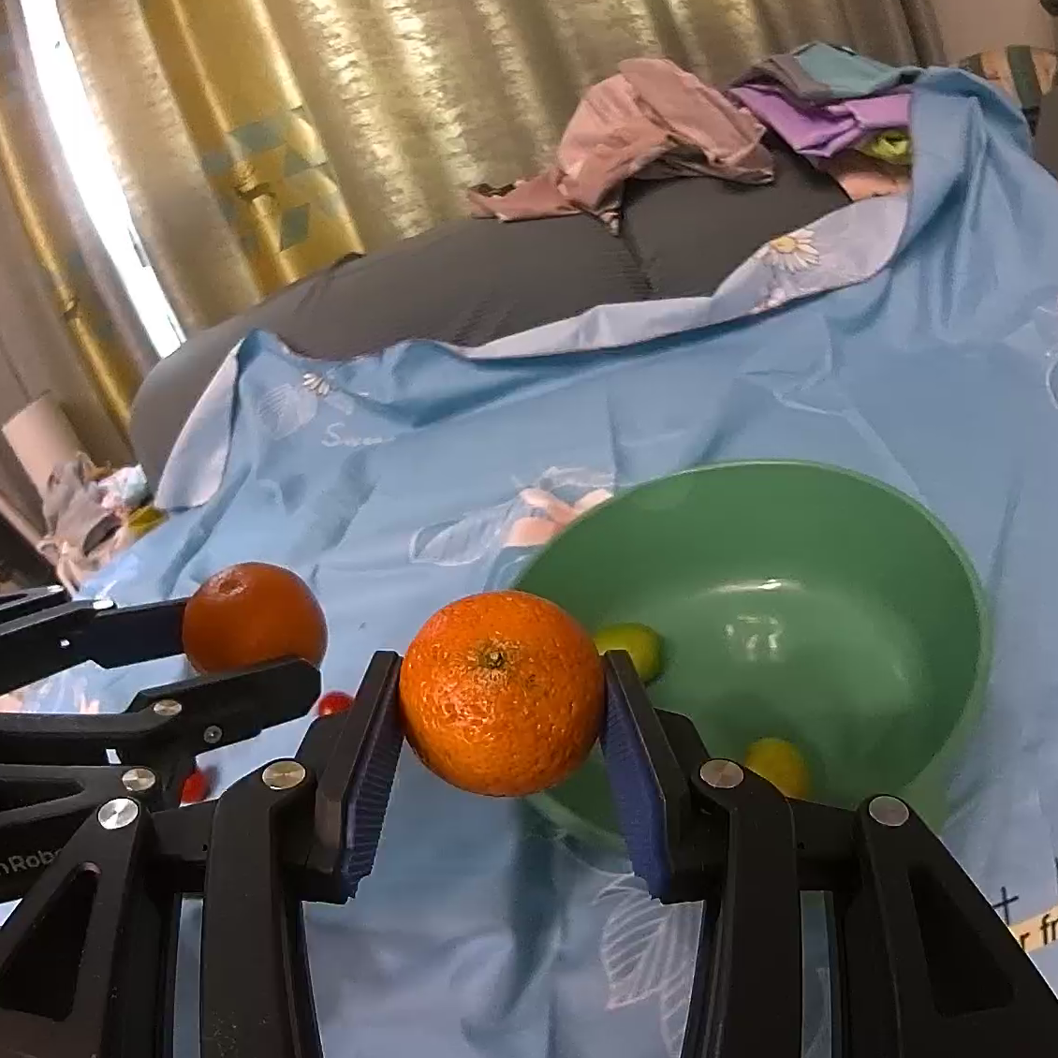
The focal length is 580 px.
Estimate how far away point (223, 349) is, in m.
0.70
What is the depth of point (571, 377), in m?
0.62
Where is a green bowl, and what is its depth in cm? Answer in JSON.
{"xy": [815, 611], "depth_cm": 26.2}
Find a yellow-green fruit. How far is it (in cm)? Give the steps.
Position in the image: (633, 633)
Edge pixels: (605, 627), (661, 665)
Apparent span = √((661 − 605)² + (665 − 627)²) = 68 px
Real span ≈ 3.4 cm
Depth = focal length × real span ÷ apparent span = 580 × 3.4 ÷ 68 = 29.0 cm
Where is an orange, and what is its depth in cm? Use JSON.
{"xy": [503, 679], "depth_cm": 9.9}
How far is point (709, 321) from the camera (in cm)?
54.9
